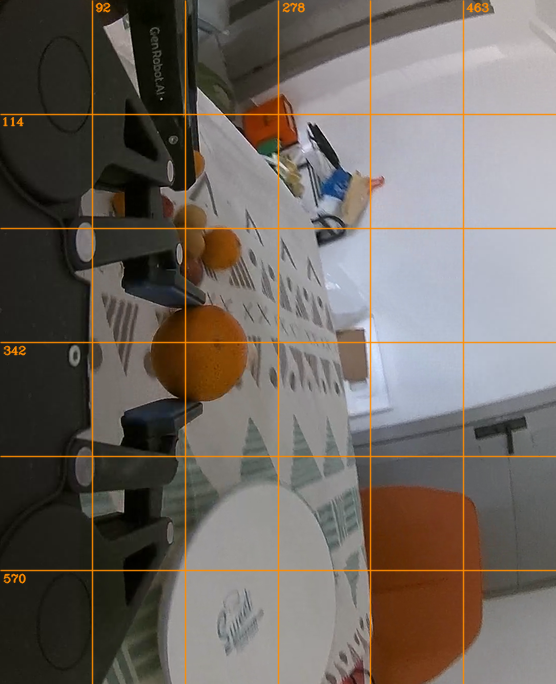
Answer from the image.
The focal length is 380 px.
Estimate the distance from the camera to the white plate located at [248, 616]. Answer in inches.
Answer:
9.2
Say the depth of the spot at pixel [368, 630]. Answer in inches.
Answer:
16.1
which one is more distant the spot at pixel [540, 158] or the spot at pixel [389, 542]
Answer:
spot at pixel [540, 158]
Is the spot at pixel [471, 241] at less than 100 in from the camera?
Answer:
yes
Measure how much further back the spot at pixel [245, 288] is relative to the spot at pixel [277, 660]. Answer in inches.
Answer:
5.5
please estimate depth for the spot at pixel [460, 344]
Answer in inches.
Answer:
62.0
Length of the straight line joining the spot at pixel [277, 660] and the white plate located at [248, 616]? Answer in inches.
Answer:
2.1
